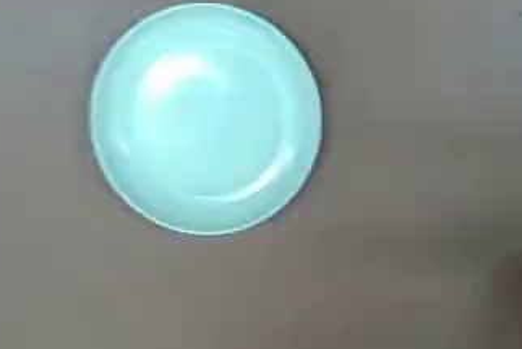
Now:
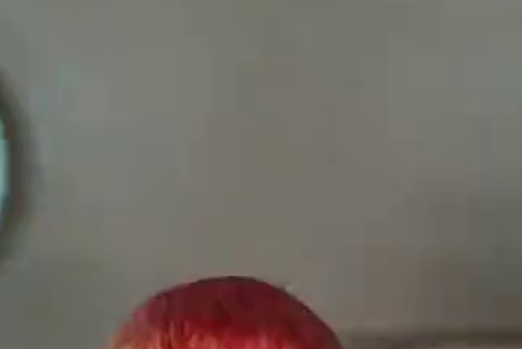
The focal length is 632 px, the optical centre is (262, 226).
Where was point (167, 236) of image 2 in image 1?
[420, 172]
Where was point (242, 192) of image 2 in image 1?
[478, 139]
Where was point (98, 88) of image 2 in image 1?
[375, 60]
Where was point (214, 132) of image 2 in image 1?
[461, 94]
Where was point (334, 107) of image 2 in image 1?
out of view
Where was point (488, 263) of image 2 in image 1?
out of view
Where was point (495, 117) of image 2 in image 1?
out of view
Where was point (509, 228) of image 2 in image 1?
out of view
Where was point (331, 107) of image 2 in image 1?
out of view
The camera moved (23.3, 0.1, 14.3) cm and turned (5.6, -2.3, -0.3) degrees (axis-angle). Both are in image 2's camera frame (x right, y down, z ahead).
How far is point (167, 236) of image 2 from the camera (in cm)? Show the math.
Match in image 1: (420, 172)
Lens distortion: small
With the camera's turn undone = (420, 172) rotated by (-5.6, 2.3, 0.3) degrees = (447, 235)
Disparity in x = 447 - 167 = 280 px
Pixels from centre = 447 - 262 = 185 px
Depth = (focal length * move right - pixels from centre * move ahead) / disparity = (632 * 23.3 - 185 * 14.3) / 280 = (14725.6 - 2645.5) / 280 = 12080.1 / 280 = 43.1 cm
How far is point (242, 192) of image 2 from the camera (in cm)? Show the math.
Match in image 1: (478, 139)
Lens distortion: small
With the camera's turn undone = (478, 139) rotated by (-5.6, 2.3, 0.3) degrees = (505, 202)
Disparity in x = 505 - 242 = 263 px
Pixels from centre = 505 - 262 = 243 px
Depth = (focal length * move right - pixels from centre * move ahead) / disparity = (632 * 23.3 - 243 * 14.3) / 263 = (14725.6 - 3474.9) / 263 = 11250.7 / 263 = 42.8 cm
